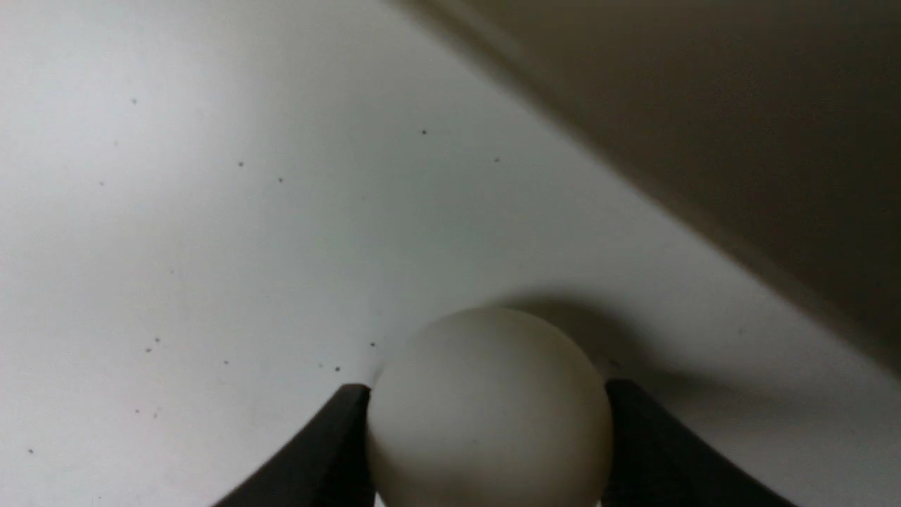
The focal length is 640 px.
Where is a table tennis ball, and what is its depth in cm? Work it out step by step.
Location: (489, 434)
Endpoints: (369, 407), (609, 407)
Apparent size = 609 − 369 = 240 px
Real size ≈ 3.6 cm
Distance from the camera = focal length × real size / apparent size = 640 × 3.6 / 240 = 9.6 cm
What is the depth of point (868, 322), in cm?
12.1
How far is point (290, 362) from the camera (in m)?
0.123
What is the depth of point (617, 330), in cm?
12.1
